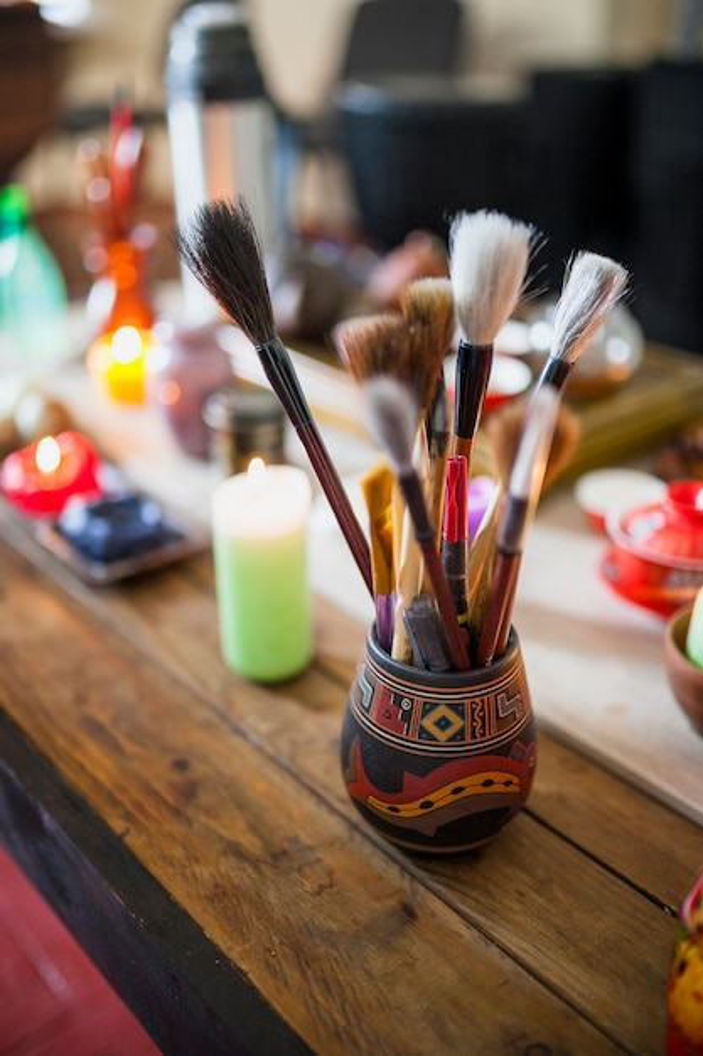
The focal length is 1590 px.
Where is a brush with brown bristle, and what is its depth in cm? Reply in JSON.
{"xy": [253, 312], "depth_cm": 67.7}
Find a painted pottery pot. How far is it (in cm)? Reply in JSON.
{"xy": [439, 749], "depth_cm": 69.1}
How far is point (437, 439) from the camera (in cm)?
68.3
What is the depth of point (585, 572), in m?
0.968
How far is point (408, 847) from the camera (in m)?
0.731
